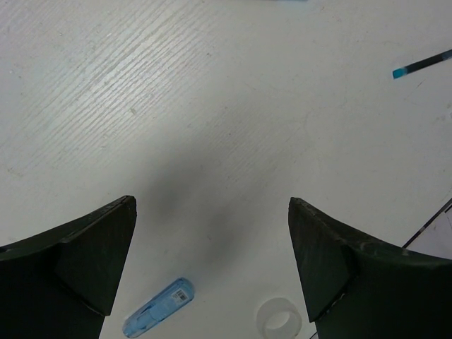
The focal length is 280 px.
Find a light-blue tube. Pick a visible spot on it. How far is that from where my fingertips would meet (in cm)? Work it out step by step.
Where the fingertips would meet: at (210, 203), depth ≈ 14.9 cm
Light-blue tube: at (178, 294), depth ≈ 29.3 cm
Ahead = object depth - fingertip depth = 29.3 - 14.9 = 14.4 cm
Right of the fingertips ≈ -4.0 cm
Down from the fingertips ≈ 11.4 cm
Distance = √(ahead² + right² + down²) = √(14.4² + (-4.0)² + 11.4²) = 18.8 cm
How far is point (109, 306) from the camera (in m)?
0.117
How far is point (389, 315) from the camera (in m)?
0.062
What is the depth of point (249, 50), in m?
0.273
